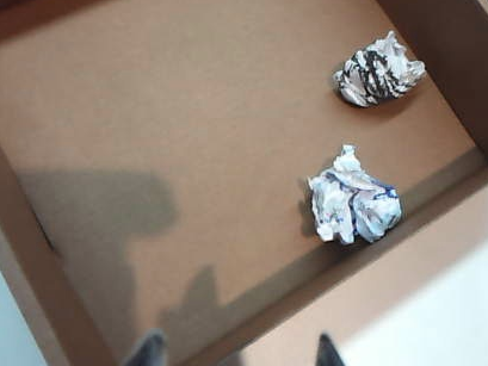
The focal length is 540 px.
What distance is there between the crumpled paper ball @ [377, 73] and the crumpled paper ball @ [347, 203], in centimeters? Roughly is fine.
6
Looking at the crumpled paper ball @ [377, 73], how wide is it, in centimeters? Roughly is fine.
4
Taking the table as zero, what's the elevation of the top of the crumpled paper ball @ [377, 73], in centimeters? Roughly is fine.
3
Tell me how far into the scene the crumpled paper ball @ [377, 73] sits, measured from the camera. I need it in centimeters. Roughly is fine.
25
